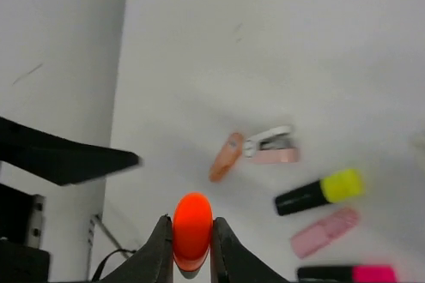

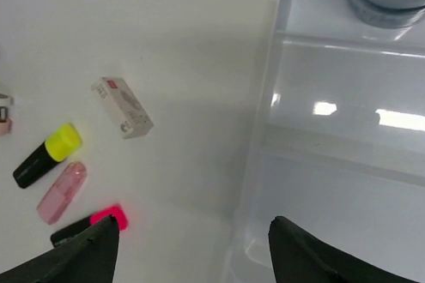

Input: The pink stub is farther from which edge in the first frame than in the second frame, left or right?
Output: Left.
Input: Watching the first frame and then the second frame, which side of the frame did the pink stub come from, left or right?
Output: Right.
